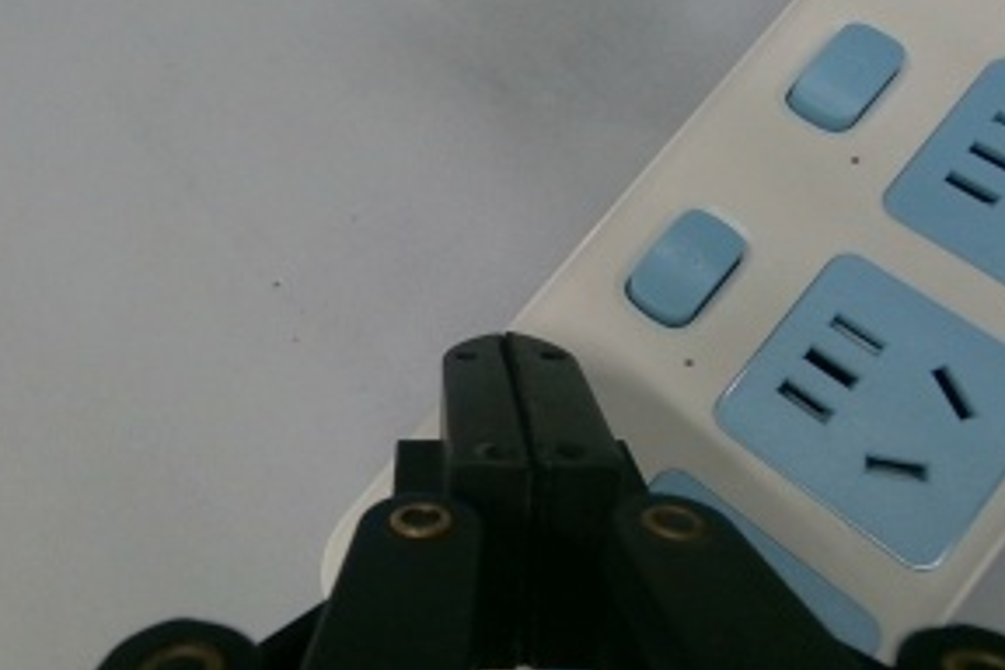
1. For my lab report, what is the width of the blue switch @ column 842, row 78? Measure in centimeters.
1.1 centimeters
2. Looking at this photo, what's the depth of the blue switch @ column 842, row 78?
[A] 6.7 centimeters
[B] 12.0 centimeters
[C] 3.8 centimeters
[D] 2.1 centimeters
B
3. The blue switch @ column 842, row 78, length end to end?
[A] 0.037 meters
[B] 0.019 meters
B
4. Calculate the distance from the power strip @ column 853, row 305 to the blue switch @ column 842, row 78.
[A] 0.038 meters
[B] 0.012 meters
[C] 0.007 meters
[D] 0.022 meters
A
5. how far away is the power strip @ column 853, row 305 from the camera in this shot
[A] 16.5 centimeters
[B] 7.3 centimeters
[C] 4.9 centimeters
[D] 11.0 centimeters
D
